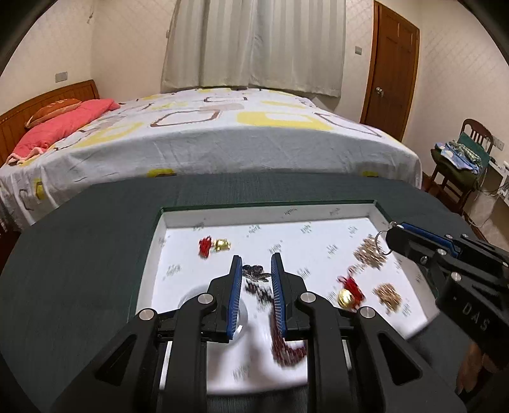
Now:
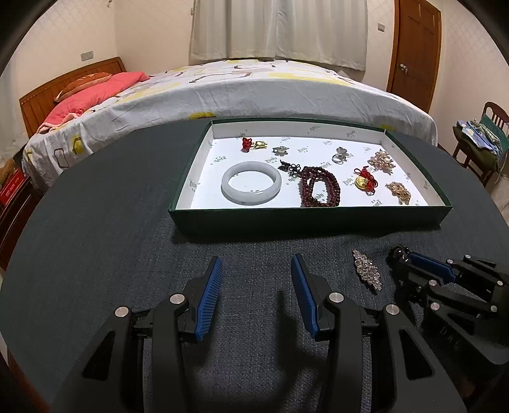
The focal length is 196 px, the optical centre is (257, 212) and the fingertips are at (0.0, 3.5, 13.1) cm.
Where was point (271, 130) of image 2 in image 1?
[236, 217]
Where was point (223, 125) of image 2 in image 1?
[176, 213]
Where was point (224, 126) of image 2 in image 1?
[178, 214]
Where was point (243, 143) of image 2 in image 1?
[200, 246]
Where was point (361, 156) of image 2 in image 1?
[346, 245]
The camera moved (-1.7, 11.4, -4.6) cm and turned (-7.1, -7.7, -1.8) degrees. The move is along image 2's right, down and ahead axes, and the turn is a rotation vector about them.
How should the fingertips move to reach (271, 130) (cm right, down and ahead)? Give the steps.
In image 1: (236, 217)
Lens distortion: too large to triangulate
Depth by eye ≈ 31.0 cm
Right of the camera ≈ 2.5 cm
Down from the camera ≈ -14.0 cm
From the fingertips = (right, down, depth) − fingertips = (2.5, -14.0, 31.0) − (0.0, 3.5, 13.1) = (2.5, -17.5, 17.9) cm
Between the fingers? no
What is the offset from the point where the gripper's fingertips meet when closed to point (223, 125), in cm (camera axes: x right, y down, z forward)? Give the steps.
In image 1: (176, 213)
Lens distortion: too large to triangulate
Depth by eye ≈ 30.2 cm
Right of the camera ≈ -5.7 cm
Down from the camera ≈ -14.8 cm
From the fingertips = (right, down, depth) − fingertips = (-5.7, -14.8, 30.2) − (0.0, 3.5, 13.1) = (-5.7, -18.3, 17.1) cm
Between the fingers? no
